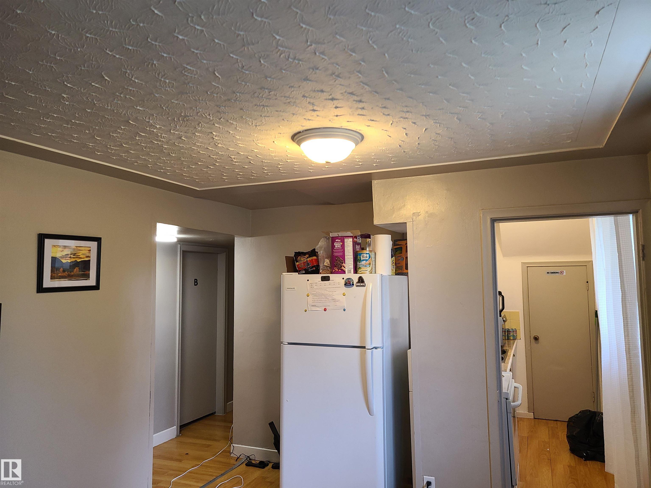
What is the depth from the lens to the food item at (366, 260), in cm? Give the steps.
Opposite edges: (365, 250), (365, 273)
Physical size parallel to the image plane ≈ 16.3 cm
Apparent size = 273 − 250 = 23 px
Focal length ≈ 490 px
Depth = focal length × physical size / apparent size = 490 × 16.3 / 23 = 347.3 cm
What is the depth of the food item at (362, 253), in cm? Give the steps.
Opposite edges: (363, 233), (364, 273)
Physical size parallel to the image plane ≈ 29.1 cm
Apparent size = √((364 − 363)² + (273 − 233)²) = 40 px
Depth = focal length × physical size / apparent size = 490 × 29.1 / 40 = 356.5 cm
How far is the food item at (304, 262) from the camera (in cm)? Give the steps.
Opposite edges: (294, 260), (318, 260)
Physical size parallel to the image plane ≈ 18.2 cm
Apparent size = 318 − 294 = 24 px
Depth = focal length × physical size / apparent size = 490 × 18.2 / 24 = 371.6 cm
